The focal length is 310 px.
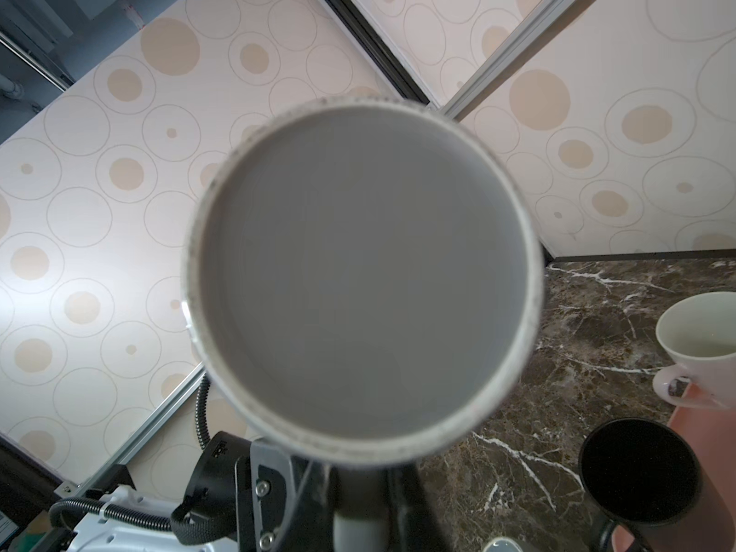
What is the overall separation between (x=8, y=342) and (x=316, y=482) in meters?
0.792

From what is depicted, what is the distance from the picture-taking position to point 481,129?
0.662 m

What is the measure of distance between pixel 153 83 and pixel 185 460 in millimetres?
700

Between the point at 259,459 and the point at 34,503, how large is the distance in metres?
0.695

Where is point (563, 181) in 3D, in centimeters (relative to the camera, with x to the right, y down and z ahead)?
(38.3, -17.4, 61.0)

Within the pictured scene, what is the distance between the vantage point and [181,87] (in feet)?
1.972

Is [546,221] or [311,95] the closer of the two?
[311,95]

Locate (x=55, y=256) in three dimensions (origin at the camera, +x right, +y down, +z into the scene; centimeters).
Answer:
(-57.2, -3.4, 55.5)

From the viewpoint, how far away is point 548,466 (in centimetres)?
43.1

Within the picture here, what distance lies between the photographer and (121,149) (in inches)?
22.71

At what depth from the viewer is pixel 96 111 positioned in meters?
0.564

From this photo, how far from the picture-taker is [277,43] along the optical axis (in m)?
0.646

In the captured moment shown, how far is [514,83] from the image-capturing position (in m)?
0.538

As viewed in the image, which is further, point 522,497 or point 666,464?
point 522,497

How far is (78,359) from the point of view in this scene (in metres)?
0.568

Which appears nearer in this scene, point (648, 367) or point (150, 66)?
point (648, 367)

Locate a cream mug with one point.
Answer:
(729, 353)

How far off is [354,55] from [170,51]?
1.220 feet
